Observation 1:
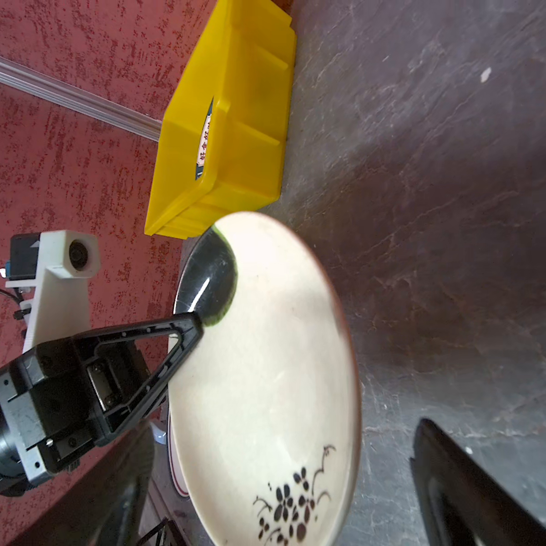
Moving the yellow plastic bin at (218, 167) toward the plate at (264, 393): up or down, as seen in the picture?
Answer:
down
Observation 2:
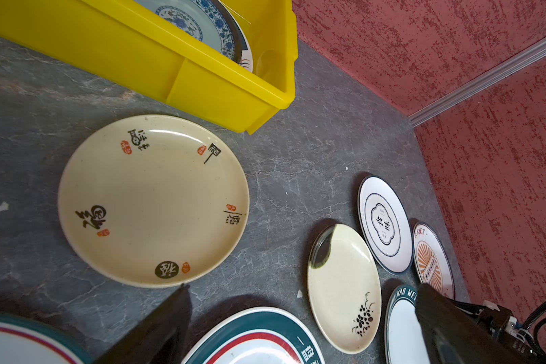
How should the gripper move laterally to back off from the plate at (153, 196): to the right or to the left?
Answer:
right
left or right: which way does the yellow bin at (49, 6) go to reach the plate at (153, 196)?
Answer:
right
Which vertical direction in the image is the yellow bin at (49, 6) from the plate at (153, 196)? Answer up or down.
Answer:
up
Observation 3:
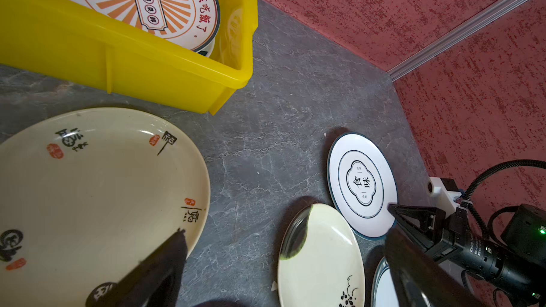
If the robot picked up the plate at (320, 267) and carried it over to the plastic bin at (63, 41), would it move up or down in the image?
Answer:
up
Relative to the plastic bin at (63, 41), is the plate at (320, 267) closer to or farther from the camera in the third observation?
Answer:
farther
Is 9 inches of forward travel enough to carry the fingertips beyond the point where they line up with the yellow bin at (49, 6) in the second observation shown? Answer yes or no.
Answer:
yes
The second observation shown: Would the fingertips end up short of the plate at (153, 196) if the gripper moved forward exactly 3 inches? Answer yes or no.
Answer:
yes
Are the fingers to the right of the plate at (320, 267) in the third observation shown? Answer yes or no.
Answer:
no
